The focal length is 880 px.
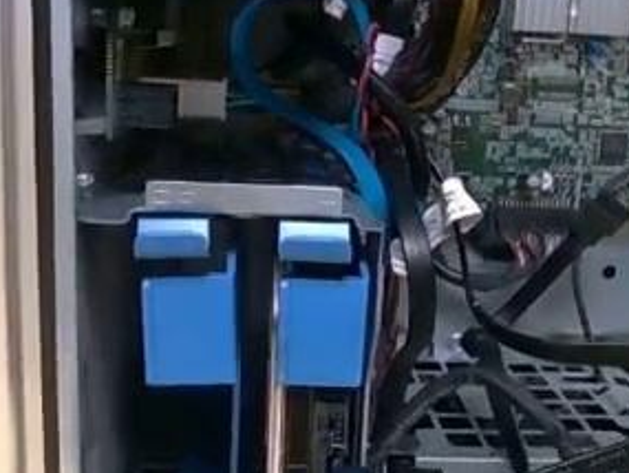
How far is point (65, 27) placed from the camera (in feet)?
0.560

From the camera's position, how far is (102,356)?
9.29 inches

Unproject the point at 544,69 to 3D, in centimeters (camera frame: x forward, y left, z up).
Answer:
(32.6, -8.6, 6.2)

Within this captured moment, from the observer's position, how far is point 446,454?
0.911ft

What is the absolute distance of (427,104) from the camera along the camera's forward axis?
271mm

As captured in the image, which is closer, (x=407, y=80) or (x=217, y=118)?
(x=217, y=118)

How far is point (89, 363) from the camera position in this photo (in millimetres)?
215

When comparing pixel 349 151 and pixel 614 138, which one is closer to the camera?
pixel 349 151

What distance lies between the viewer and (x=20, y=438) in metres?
0.368

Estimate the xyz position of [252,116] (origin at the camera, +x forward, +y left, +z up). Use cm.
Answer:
(25.3, 1.8, 3.5)

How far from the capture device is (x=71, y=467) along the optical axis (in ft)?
0.633

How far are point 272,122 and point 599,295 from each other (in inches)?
7.06

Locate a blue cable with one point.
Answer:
[307, 74]

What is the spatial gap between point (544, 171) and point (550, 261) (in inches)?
1.37

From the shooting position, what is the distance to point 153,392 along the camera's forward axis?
0.350 metres

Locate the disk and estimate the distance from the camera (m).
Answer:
[312,463], 0.215 m

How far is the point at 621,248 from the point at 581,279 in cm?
2.0

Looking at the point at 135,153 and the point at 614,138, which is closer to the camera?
the point at 135,153

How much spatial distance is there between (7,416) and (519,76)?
0.249 metres
